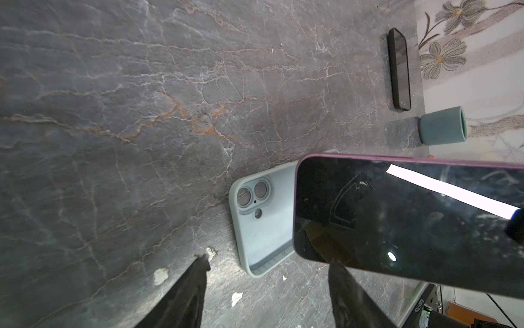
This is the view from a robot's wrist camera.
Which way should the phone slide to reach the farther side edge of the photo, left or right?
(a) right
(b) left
b
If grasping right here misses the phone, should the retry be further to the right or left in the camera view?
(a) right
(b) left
a
